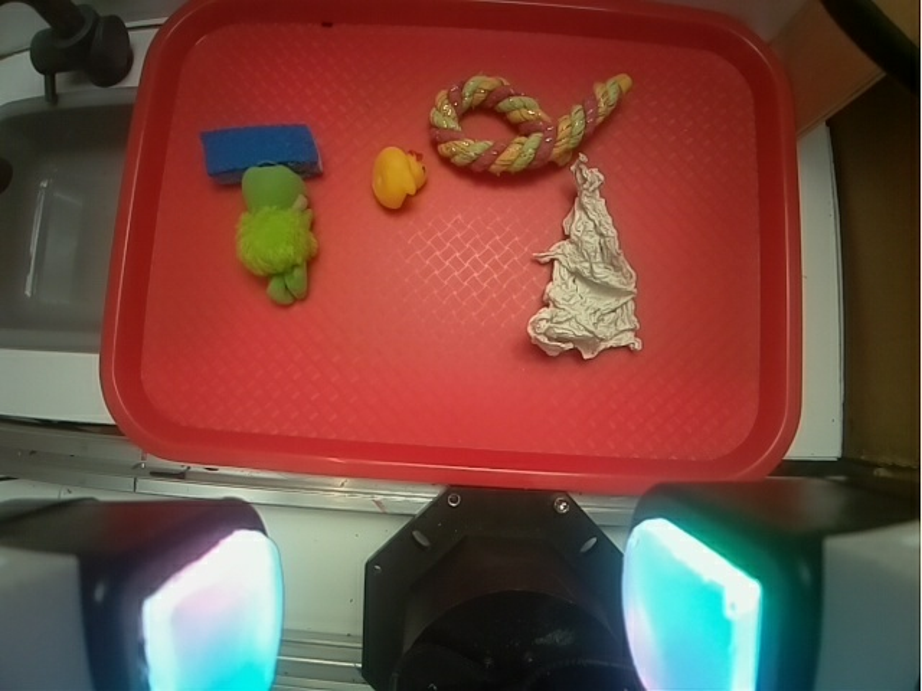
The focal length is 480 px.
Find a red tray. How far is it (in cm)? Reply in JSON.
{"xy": [448, 418], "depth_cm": 28.5}
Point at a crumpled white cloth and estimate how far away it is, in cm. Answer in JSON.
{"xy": [587, 275], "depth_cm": 27.3}
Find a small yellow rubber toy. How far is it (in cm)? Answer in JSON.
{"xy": [396, 176], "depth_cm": 26.8}
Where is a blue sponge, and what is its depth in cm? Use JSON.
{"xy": [261, 148], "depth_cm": 28.0}
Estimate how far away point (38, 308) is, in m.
0.302
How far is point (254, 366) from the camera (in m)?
0.290
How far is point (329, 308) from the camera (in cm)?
29.1
